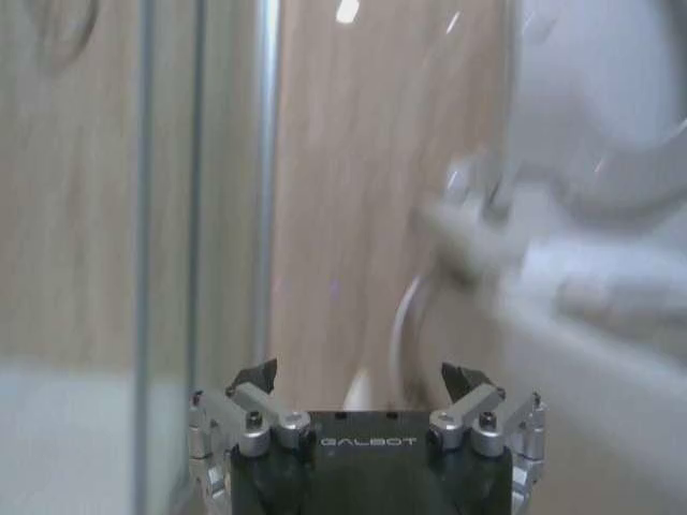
[request] need distance the point at (9, 315) to the point at (318, 366)
Use centimetres.
[reply] Best guess: 76.8 centimeters.
[request] Distance of the point at (43, 26) from the lens (centimetres)?
[reply] I'd estimate 81.2 centimeters.
[request] So is the point at (93, 267) further from the camera than 140 centimeters, would you say? Answer yes or no.
[reply] no
[request] Length of the straight line joining the point at (309, 296) and the point at (93, 267) (centimetres)?
[reply] Roughly 54.4 centimeters in a straight line.
[request] Let me know the depth of the point at (352, 357). Use centimetres.
[reply] The point at (352, 357) sits about 86.1 centimeters away.
[request] distance the point at (43, 26) and the point at (432, 55)
Use centimetres.
[reply] 91.7 centimeters or so.
[request] Is the point at (432, 55) in excess of 200 centimeters from the lens? Answer yes or no.
[reply] no
